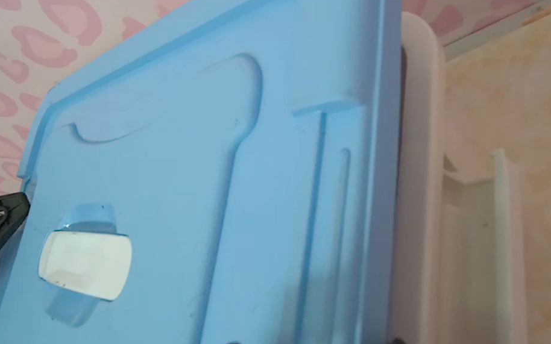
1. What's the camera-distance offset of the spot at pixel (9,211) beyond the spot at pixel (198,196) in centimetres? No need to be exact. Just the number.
14
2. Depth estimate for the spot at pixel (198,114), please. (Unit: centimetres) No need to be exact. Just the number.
17
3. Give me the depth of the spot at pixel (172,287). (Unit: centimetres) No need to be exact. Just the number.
16
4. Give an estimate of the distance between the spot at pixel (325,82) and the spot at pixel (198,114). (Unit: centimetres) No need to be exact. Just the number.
8
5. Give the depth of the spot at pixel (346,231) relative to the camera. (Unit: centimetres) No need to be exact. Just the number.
10
